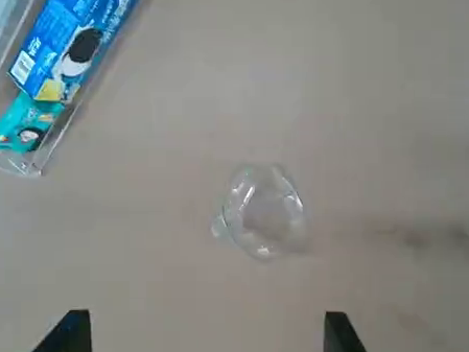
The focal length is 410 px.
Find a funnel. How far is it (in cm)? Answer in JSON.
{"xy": [261, 211], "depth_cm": 50.5}
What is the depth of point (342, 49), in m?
0.447
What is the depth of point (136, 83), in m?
0.531
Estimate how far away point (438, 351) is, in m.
0.464
